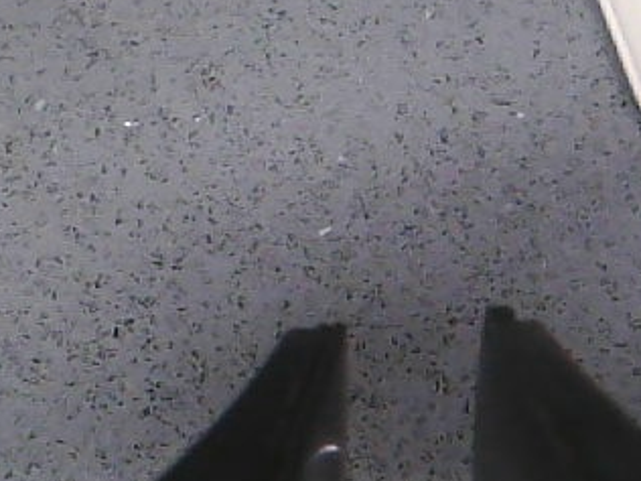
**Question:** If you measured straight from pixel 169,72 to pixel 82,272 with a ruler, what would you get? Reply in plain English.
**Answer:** My estimate is 77 millimetres.

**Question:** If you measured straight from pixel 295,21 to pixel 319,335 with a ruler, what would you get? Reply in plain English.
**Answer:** My estimate is 260 millimetres.

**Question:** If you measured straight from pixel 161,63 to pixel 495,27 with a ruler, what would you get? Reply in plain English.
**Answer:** My estimate is 122 millimetres.

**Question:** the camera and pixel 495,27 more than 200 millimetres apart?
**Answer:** Yes

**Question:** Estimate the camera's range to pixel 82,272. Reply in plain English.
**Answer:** I'd say 351 millimetres.

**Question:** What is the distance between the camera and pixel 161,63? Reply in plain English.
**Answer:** 364 millimetres from the camera.

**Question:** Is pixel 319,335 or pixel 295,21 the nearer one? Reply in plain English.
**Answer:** Pixel 319,335 is in front.

